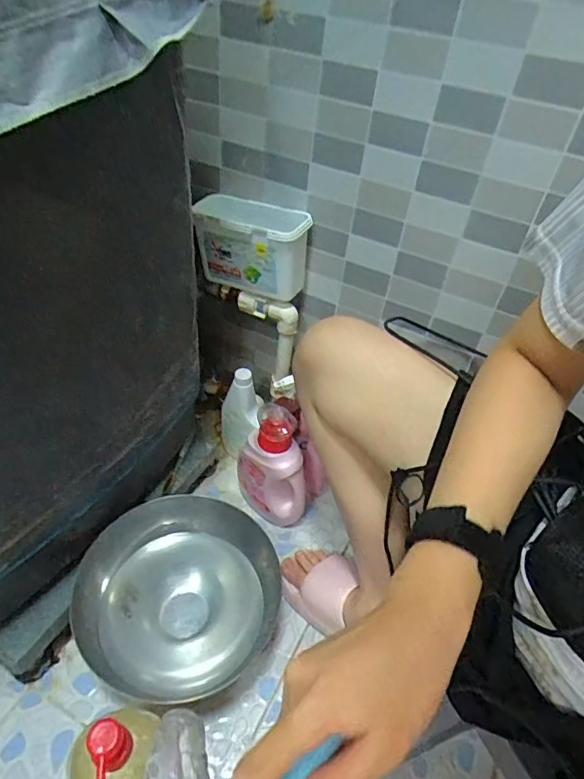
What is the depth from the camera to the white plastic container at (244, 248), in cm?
75.0
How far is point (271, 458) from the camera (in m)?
0.779
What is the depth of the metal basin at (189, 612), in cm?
71.6
